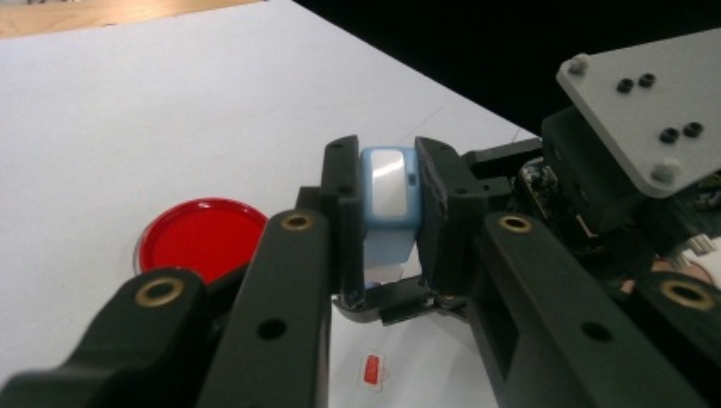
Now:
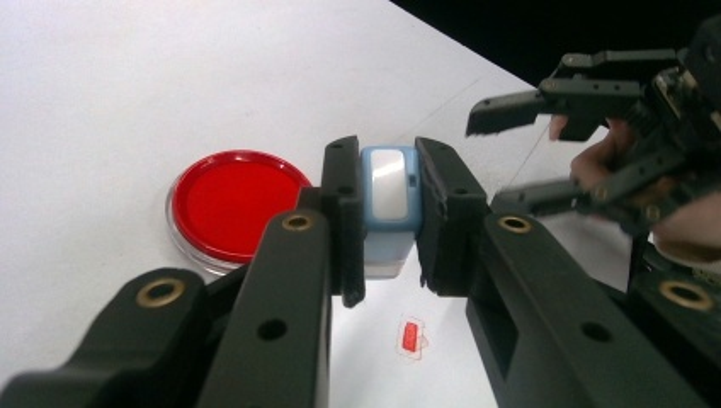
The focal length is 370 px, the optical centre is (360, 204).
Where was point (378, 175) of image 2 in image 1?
moved
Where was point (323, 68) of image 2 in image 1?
[289, 108]
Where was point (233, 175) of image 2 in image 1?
[199, 223]
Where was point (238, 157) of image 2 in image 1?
[205, 204]
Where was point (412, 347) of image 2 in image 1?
[373, 380]
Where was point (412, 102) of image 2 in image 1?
[375, 137]
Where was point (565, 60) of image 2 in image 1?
moved
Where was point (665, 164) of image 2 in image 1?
moved
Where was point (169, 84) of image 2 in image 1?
[137, 133]
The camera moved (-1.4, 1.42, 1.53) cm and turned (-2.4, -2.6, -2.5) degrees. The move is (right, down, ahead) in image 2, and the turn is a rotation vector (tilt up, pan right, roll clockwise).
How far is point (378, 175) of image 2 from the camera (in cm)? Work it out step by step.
In image 1: it moved, so can't triangulate
Depth by eye ≈ 10.3 cm
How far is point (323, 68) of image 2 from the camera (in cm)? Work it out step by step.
In image 1: (289, 108)
Lens distortion: small
With the camera's turn undone = (289, 108) rotated by (2.4, 2.6, 2.5) degrees = (310, 89)
Shift in y = 89 - 68 = 21 px
Pixels from centre = 89 - 204 = -115 px
Depth = (focal length · move down - pixels from centre · move ahead) / shift = (370 · 1.42 - (-115) · 1.53) / 21 = (525.4 - (-175.95)) / 21 = 701.35 / 21 = 33.4 cm
